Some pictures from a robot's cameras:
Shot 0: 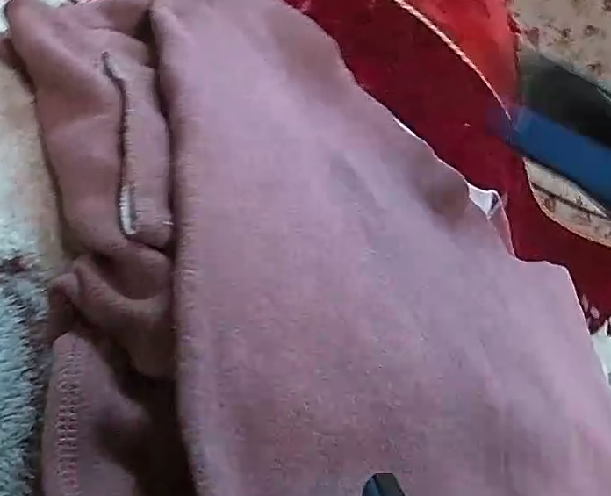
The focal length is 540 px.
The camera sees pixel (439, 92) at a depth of 35 cm.
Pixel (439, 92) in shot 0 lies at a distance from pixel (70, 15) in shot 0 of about 25 cm.
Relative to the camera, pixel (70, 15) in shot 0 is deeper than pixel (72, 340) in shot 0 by 6 cm.
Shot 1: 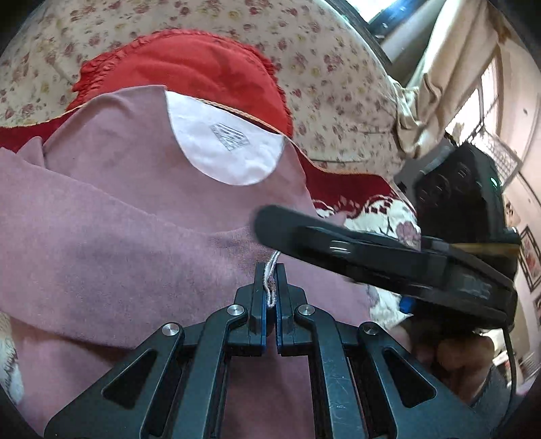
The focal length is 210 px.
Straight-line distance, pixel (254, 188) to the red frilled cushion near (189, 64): 20 cm.
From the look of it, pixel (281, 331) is 8 cm from the camera.
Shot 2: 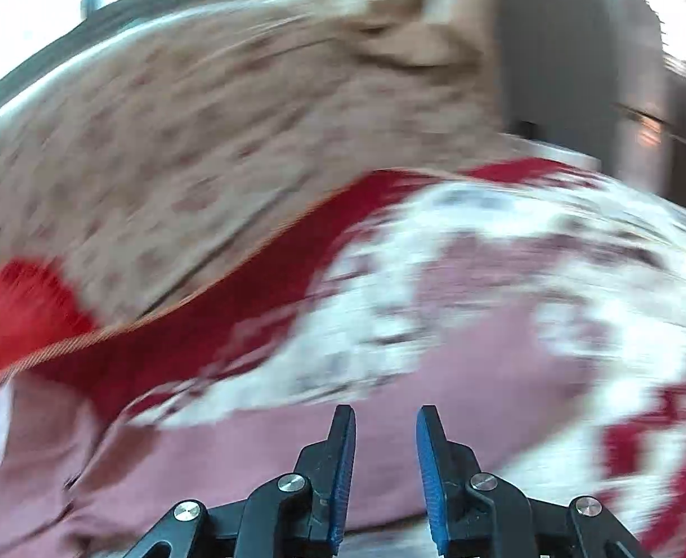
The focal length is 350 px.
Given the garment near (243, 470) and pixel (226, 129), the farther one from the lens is pixel (226, 129).
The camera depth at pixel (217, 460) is 21 cm.
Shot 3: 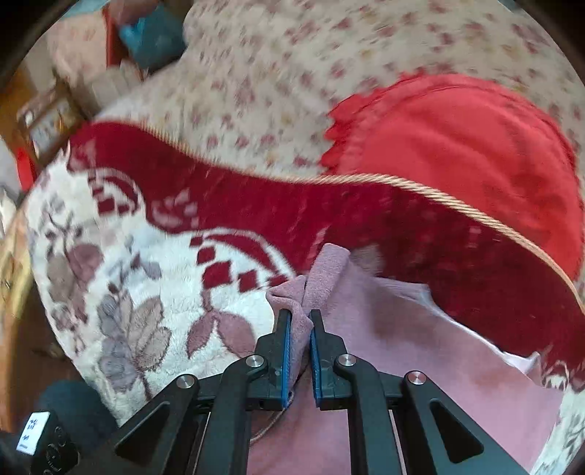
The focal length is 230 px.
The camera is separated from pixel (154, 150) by 29 cm.
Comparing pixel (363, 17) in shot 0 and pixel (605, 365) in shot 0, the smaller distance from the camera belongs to pixel (363, 17) in shot 0.
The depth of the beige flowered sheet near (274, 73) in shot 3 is 29 cm.
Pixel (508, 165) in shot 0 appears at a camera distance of 43 cm.
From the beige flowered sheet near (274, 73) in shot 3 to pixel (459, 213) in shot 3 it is 36 cm.
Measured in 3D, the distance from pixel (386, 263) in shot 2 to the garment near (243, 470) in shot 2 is 21 cm.
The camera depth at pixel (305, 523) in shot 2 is 6 cm.
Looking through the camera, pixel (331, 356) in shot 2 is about 30 cm away.
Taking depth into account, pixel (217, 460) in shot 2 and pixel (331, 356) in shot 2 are 13 cm apart.
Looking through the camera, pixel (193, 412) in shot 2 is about 28 cm away.
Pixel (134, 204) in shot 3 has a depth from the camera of 28 cm.
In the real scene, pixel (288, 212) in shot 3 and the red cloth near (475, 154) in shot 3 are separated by 21 cm, point to point.
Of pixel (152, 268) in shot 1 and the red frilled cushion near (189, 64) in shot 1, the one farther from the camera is the red frilled cushion near (189, 64) in shot 1.
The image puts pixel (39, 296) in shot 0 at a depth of 12 cm.
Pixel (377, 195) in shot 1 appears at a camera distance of 60 cm.
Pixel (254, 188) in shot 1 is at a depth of 26 cm.
